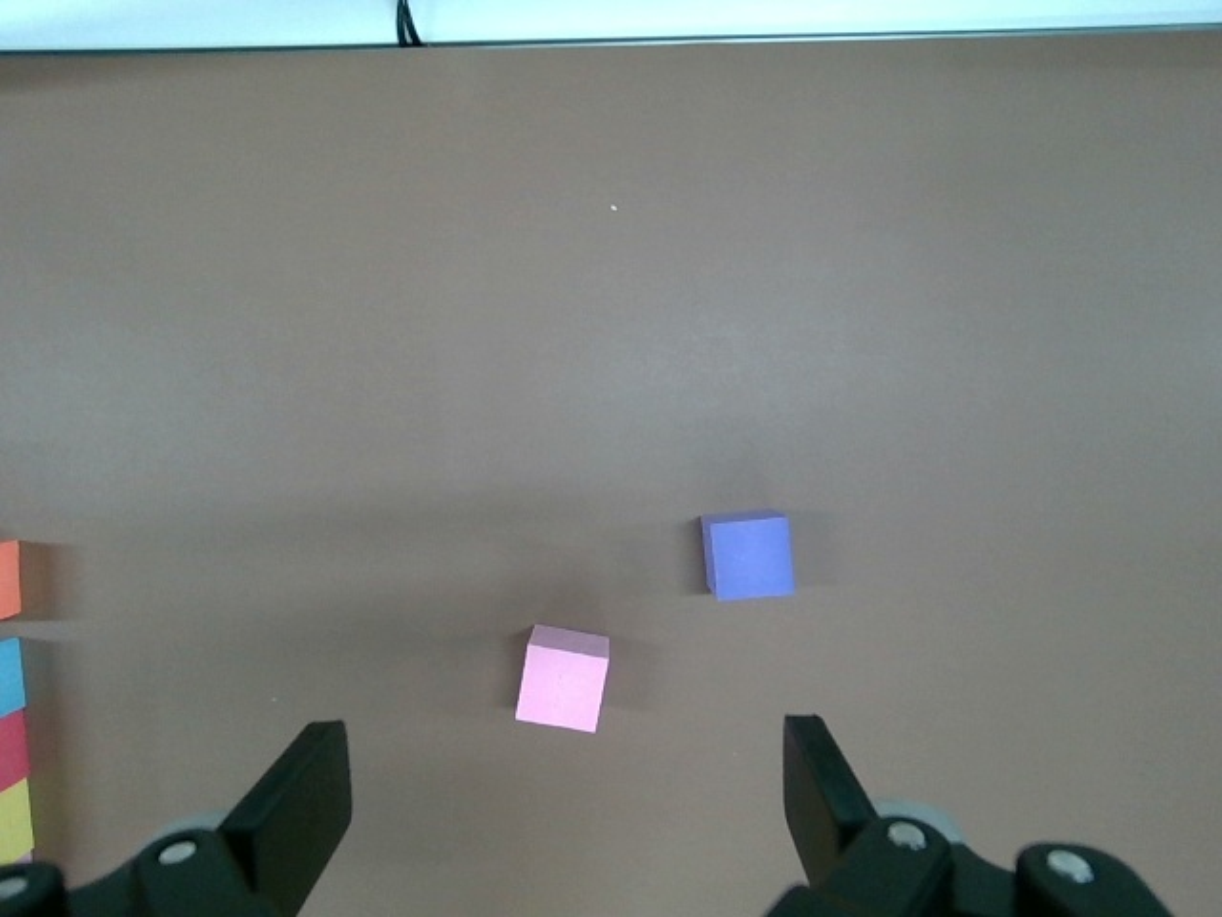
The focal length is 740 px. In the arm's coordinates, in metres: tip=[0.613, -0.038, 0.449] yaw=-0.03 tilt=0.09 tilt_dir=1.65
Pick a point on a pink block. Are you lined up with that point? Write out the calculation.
Pink block: pixel (566, 660)
Going straight down, the gripper lands at: (603, 516)
Offset right in the image ≈ -0.029 m
Offset up in the image ≈ -0.105 m
Image right, in the arm's axes = (cos(yaw), sin(yaw)) = (cos(-0.03), sin(-0.03)) = (1.000, -0.030)
Image up, in the arm's axes = (-sin(yaw), cos(yaw)) = (0.030, 1.000)
Move = offset right × image right + offset up × image up = -0.029 × (1.000, -0.030) + (-0.105) × (0.030, 1.000) = (-0.032, -0.104) m
Target = tip + move = (0.613, -0.038) + (-0.032, -0.104) = (0.581, -0.142) m
Length of the move = √((-0.032)² + (-0.104)²) = 0.109 m
Lined up (within 0.02 m)? 0.109 ≥ 0.02, so no
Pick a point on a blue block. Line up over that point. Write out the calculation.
Blue block: pixel (749, 558)
Going straight down, the gripper lands at: (603, 516)
Offset right in the image ≈ 0.111 m
Offset up in the image ≈ -0.027 m
Image right, in the arm's axes = (cos(yaw), sin(yaw)) = (cos(-0.03), sin(-0.03)) = (1.000, -0.030)
Image up, in the arm's axes = (-sin(yaw), cos(yaw)) = (0.030, 1.000)
Move = offset right × image right + offset up × image up = 0.111 × (1.000, -0.030) + (-0.027) × (0.030, 1.000) = (0.110, -0.030) m
Target = tip + move = (0.613, -0.038) + (0.110, -0.030) = (0.723, -0.068) m
Length of the move = √(0.110² + (-0.030)²) = 0.114 m
Already lined up (within 0.02 m)? 0.114 ≥ 0.02, so no
